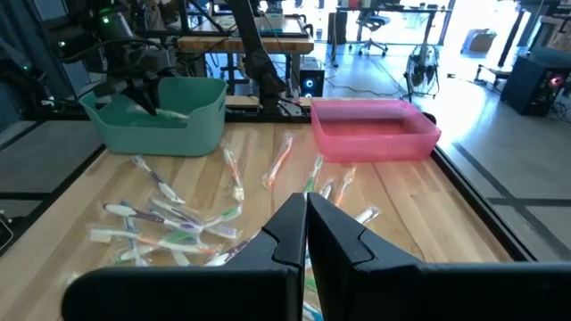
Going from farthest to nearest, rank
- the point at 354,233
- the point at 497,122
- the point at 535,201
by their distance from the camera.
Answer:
the point at 497,122 > the point at 535,201 > the point at 354,233

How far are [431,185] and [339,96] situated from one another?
264.6cm

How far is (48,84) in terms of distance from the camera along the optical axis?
2.476ft

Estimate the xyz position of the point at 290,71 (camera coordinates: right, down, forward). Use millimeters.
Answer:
(41, -544, 1825)

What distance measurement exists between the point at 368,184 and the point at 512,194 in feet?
5.98

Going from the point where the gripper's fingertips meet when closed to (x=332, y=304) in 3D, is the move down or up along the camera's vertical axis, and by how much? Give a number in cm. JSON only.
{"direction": "down", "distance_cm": 1.9}

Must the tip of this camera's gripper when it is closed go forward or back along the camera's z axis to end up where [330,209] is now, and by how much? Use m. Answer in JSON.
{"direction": "back", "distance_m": 0.020}

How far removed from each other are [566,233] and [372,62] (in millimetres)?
3262

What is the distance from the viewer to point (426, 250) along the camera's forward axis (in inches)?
16.61

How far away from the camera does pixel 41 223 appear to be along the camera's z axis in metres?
0.45

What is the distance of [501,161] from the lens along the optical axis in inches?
84.58

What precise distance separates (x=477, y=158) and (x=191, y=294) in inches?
102.46

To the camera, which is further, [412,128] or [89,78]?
[89,78]

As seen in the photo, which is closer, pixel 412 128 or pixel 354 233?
pixel 354 233

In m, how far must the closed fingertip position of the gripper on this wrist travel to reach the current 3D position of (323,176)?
0.46

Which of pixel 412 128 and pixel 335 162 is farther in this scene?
pixel 412 128

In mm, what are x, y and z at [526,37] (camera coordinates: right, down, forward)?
(2832, -1401, 3339)

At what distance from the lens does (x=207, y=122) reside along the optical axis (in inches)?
22.69

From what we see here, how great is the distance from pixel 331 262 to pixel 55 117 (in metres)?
0.93

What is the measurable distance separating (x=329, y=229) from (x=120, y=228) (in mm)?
456

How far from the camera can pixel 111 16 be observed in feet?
1.71

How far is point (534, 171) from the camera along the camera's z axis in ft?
6.71

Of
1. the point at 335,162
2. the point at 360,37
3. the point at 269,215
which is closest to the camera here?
the point at 269,215

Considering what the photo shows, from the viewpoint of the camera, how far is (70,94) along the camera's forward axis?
300.4cm

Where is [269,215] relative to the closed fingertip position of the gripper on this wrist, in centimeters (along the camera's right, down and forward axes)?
(-3.3, 7.5, 36.6)

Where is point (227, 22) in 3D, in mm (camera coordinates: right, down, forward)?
(-370, -882, 1878)

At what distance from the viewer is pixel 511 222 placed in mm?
1618
